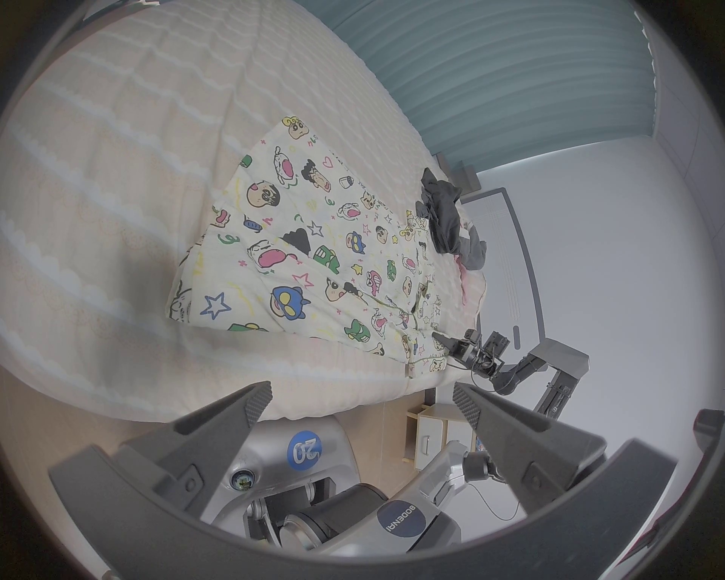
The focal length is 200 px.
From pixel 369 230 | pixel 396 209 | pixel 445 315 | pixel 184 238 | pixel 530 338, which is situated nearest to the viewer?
pixel 184 238

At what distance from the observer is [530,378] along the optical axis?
3.191 ft

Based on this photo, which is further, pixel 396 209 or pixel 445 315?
pixel 445 315

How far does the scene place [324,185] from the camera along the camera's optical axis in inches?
11.98

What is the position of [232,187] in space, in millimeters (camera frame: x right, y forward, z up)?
(-143, 177, 114)

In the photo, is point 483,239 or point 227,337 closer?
point 227,337

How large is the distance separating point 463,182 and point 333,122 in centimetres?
167.9

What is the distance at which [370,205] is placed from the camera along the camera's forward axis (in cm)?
40.1

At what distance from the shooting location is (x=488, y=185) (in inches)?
57.69

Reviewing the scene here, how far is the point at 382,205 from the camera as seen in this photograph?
434 mm

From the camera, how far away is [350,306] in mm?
290

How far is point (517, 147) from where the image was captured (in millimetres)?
1188

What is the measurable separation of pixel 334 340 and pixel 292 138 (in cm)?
31.9

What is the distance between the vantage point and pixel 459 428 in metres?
0.925

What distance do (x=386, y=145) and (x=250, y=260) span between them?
62.2cm

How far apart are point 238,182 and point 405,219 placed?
0.449 meters

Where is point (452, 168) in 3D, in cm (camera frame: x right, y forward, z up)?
(89.8, 162.7, 120.1)

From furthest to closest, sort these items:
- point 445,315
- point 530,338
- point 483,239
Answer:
point 483,239 → point 530,338 → point 445,315

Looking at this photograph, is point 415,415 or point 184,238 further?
point 415,415

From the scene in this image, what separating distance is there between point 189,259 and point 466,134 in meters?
1.955

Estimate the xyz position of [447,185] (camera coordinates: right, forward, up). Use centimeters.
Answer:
(37.0, 74.3, 45.0)

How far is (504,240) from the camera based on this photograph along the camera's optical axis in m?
1.261

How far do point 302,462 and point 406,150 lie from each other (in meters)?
1.107
